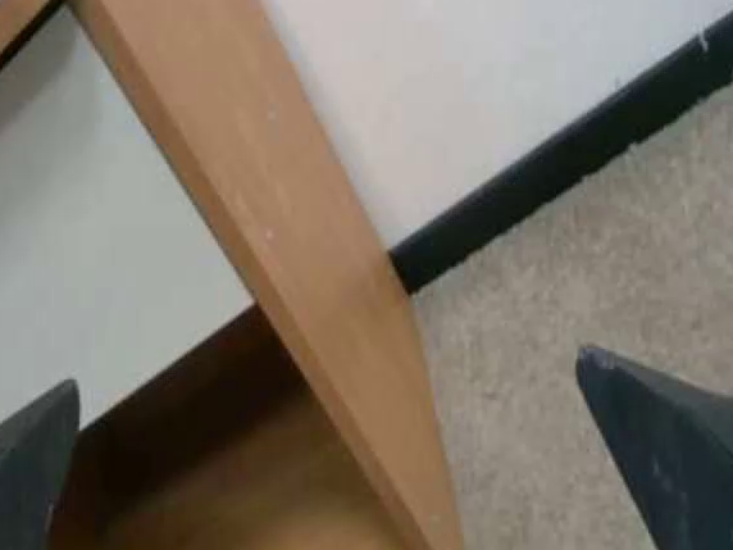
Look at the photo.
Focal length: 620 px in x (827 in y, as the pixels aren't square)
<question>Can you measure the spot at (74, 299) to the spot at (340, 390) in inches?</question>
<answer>Around 6.7 in</answer>
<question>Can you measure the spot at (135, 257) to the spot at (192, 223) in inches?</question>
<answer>Around 1.4 in</answer>
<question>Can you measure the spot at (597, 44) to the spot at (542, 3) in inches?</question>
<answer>Around 2.8 in</answer>
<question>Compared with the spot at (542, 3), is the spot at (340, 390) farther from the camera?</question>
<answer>No</answer>
